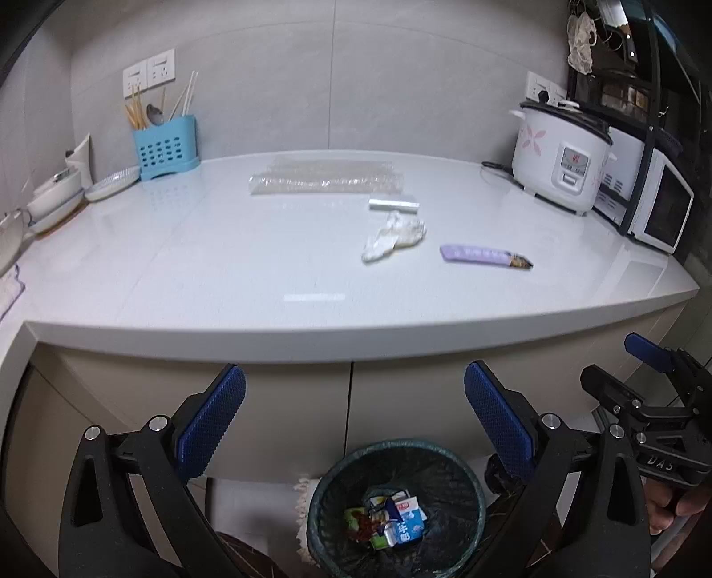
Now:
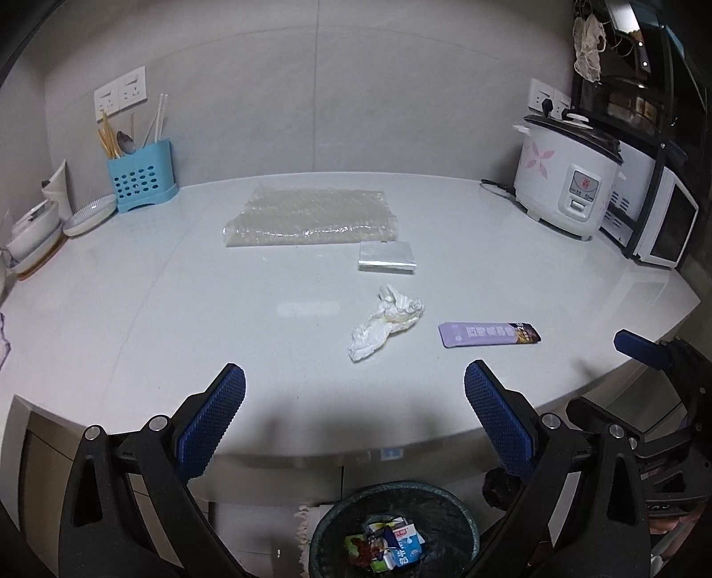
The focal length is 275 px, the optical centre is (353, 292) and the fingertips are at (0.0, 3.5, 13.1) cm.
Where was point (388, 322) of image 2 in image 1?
[395, 235]
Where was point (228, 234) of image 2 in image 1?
[253, 183]
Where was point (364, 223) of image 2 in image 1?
[374, 178]
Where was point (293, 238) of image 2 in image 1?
[312, 188]
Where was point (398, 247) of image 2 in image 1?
[404, 197]
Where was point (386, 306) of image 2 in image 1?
[393, 222]
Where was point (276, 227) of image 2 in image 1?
[297, 179]
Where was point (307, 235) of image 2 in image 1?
[324, 185]
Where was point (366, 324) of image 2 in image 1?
[376, 237]
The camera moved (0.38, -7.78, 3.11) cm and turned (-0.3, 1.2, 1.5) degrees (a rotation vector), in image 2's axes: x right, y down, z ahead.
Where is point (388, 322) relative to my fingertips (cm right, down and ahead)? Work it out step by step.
In image 1: (395, 235)
Lens distortion: small
With the camera's turn undone = (395, 235) rotated by (0.3, -1.2, -1.5) degrees = (388, 233)
Disparity in y = 233 - 322 = -89 px
Pixels from centre = 233 - 292 = -59 px
Depth = (focal length * move down - pixels from centre * move ahead) / disparity = (275 * (-7.78) - (-59) * 3.11) / (-89) = (-2139.5 - (-183.49)) / (-89) = -1956.01 / (-89) = 22.0 cm
Right of the camera = (x - centre x) * depth / focal length = (388 - 353) * 22.0 / 275 = 2.8 cm
Down from the camera = (y - centre y) * depth / focal length = (322 - 292) * 22.0 / 275 = 2.4 cm
From the fingertips = (right, down, depth) - fingertips = (2.8, 2.4, 22.0) - (0.0, 3.5, 13.1) = (2.8, -1.1, 8.9) cm
Is that point where the fingertips would close? no
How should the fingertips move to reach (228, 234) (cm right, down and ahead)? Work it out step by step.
In image 1: (253, 183)
Lens distortion: too large to triangulate
Estimated depth ≈ 30.7 cm
Right of the camera ≈ -15.4 cm
Down from the camera ≈ -7.1 cm
From the fingertips = (right, down, depth) - fingertips = (-15.4, -7.1, 30.7) - (0.0, 3.5, 13.1) = (-15.4, -10.6, 17.6) cm
Is that point where the fingertips would close? no
